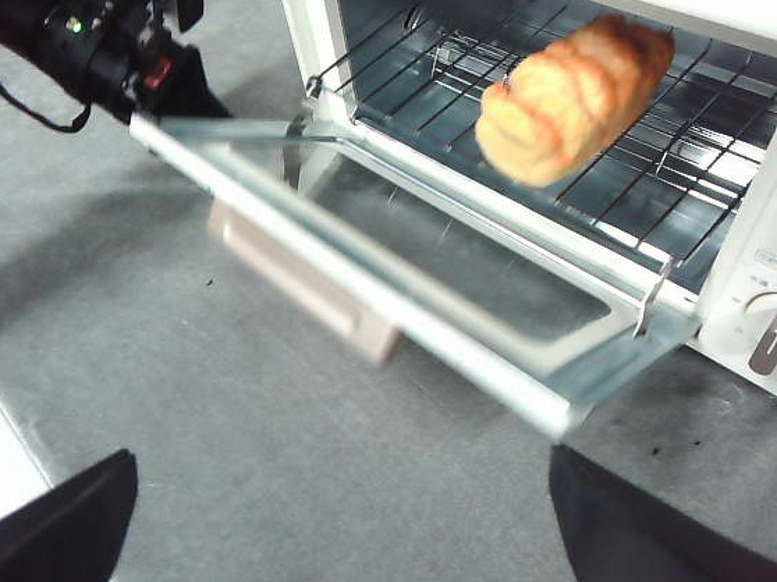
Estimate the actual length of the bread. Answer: 10.9 cm
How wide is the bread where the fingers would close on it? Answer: 5.8 cm
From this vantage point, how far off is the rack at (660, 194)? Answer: 41.3 cm
